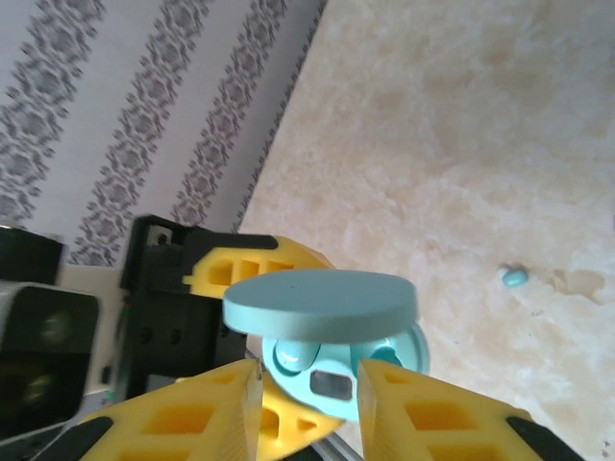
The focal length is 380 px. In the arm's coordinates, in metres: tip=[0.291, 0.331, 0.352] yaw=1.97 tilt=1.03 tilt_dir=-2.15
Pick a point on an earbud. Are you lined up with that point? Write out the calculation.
Earbud: pixel (295, 355)
Going straight down, the gripper lands at: (569, 367)
Error right in the image ≈ -0.027 m
Error up in the image ≈ 0.006 m
Image right, in the arm's axes = (cos(yaw), sin(yaw)) = (cos(1.97), sin(1.97)) = (-0.389, 0.921)
Image up, in the arm's axes = (-sin(yaw), cos(yaw)) = (-0.921, -0.389)
Move = error right × image right + error up × image up = -0.027 × (-0.389, 0.921) + 0.006 × (-0.921, -0.389) = (0.005, -0.027) m
Goal = tip + move = (0.291, 0.331) + (0.005, -0.027) = (0.296, 0.304) m
Length of the move = √(0.005² + (-0.027)²) = 0.027 m
Lined up (within 0.02 m)? 0.027 ≥ 0.02, so no
